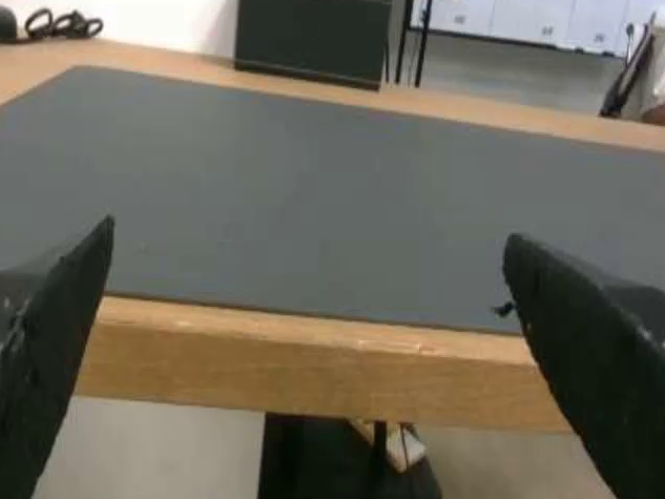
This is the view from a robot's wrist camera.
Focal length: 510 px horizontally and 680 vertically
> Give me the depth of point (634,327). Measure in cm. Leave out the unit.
9.2
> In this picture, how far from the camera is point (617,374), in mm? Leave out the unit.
95
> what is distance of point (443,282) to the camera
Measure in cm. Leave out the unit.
24.2
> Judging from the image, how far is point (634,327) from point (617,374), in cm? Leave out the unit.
0.7
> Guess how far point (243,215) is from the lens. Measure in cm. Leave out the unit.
26.0
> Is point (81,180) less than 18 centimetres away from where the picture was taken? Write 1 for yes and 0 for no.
0
